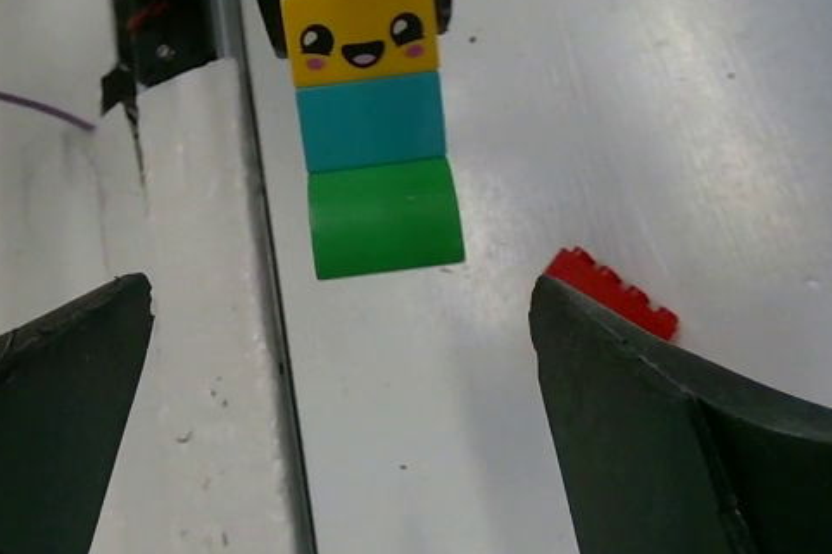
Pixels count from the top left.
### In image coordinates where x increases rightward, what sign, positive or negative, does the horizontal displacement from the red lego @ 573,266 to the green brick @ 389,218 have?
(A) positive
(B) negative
(B) negative

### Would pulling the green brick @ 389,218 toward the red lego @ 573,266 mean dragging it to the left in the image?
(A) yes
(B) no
(B) no

